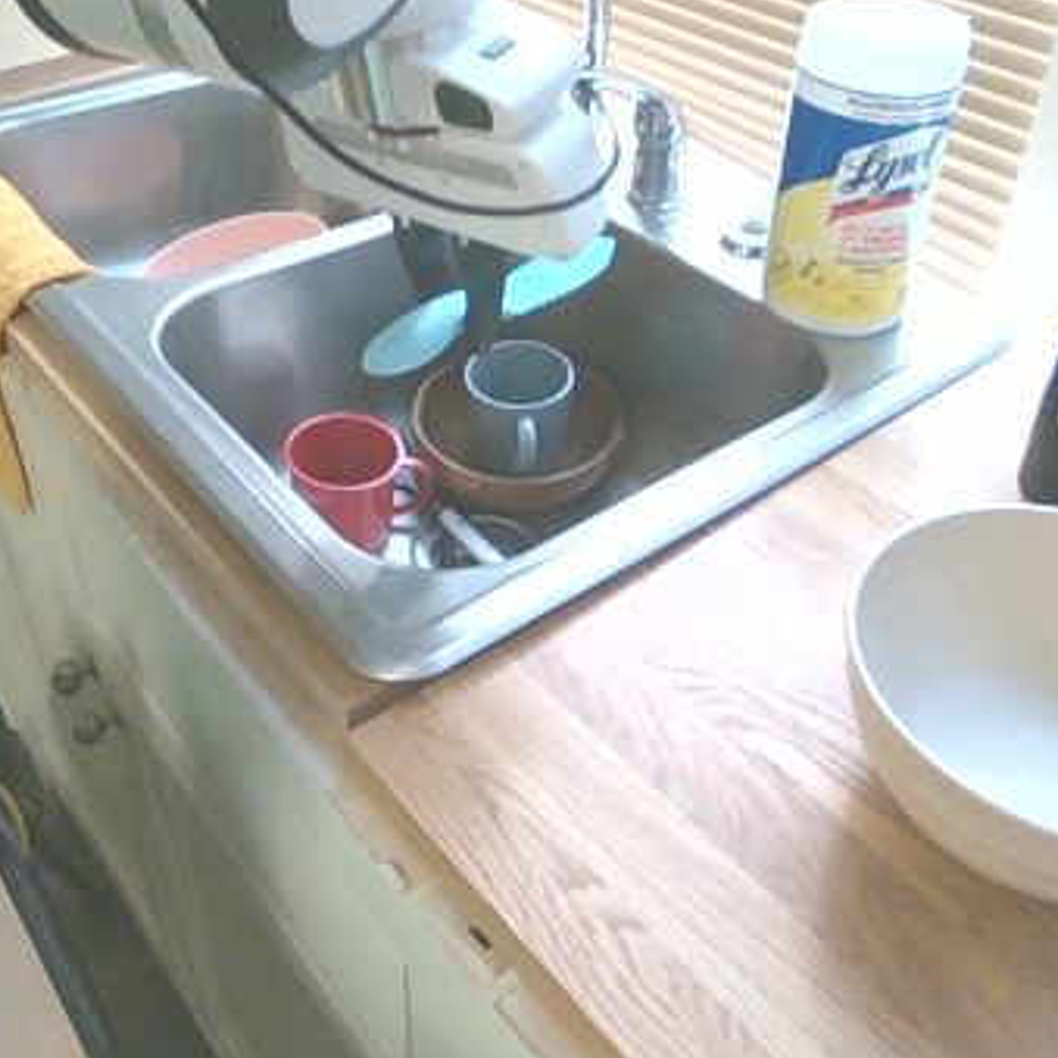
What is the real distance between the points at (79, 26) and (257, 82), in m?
0.097
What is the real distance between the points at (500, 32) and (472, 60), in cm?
2.6
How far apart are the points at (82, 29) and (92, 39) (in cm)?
0.6
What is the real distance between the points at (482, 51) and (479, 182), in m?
0.068
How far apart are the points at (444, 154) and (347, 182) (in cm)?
8.4
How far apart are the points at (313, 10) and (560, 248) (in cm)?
18.4
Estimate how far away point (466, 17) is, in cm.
58.3
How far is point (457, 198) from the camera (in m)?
0.645
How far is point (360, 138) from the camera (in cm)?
67.0
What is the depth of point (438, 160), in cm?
64.0
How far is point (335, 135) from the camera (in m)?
0.682
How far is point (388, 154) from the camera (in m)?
0.660
